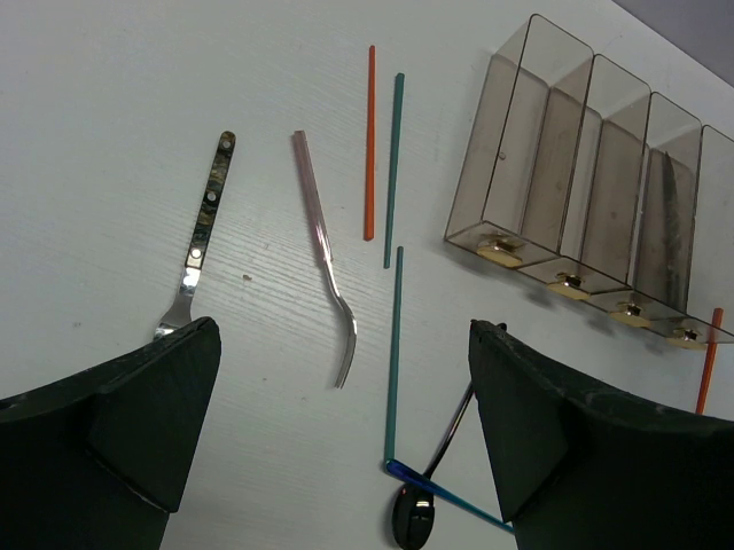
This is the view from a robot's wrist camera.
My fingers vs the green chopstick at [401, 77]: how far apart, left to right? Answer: Right 0.044 meters
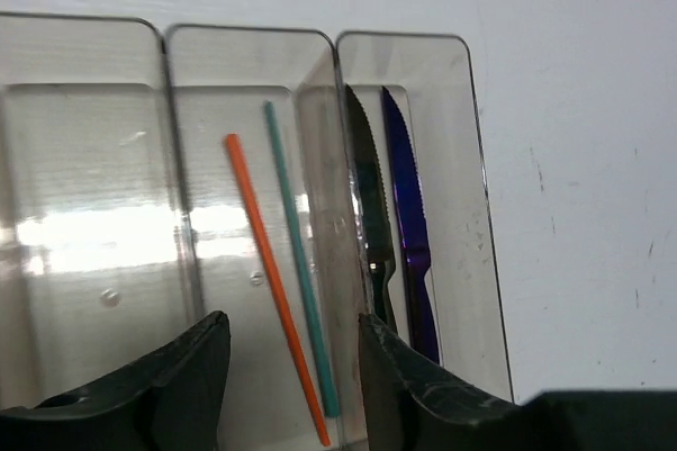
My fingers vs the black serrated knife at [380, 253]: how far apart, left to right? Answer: Right 0.049 meters
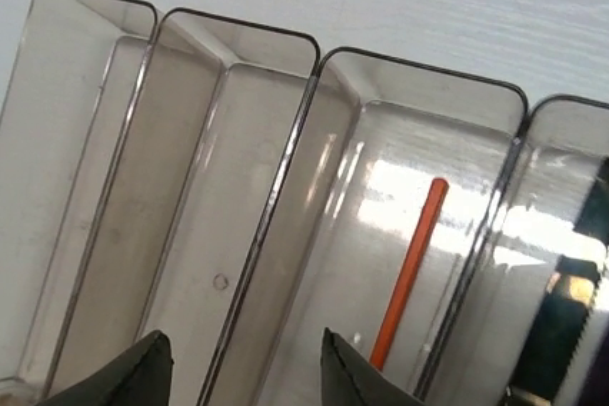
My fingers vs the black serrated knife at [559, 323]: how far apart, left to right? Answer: Right 0.127 meters
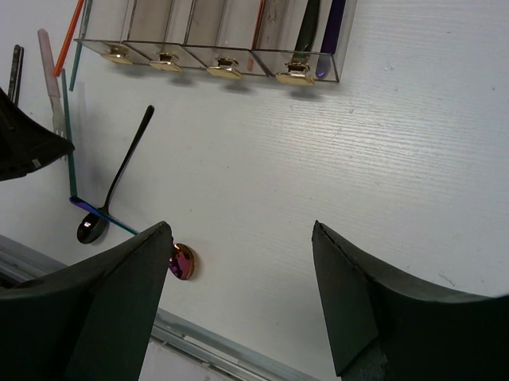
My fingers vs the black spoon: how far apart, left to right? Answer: Left 0.214 meters
